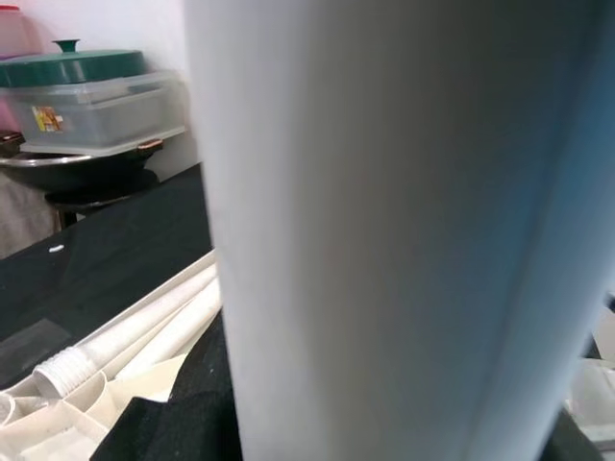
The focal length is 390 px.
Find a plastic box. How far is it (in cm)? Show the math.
Location: (118, 110)
Opposite edges: (92, 83), (99, 147)
Size in pixels = √((99 - 92)² + (147 - 83)²) = 64 px
True size ≈ 10.1 cm
Distance = focal length × true size / size in pixels = 390 × 10.1 / 64 = 61.5 cm
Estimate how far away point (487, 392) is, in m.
0.059
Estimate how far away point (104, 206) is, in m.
0.783
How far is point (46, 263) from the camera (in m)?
0.609
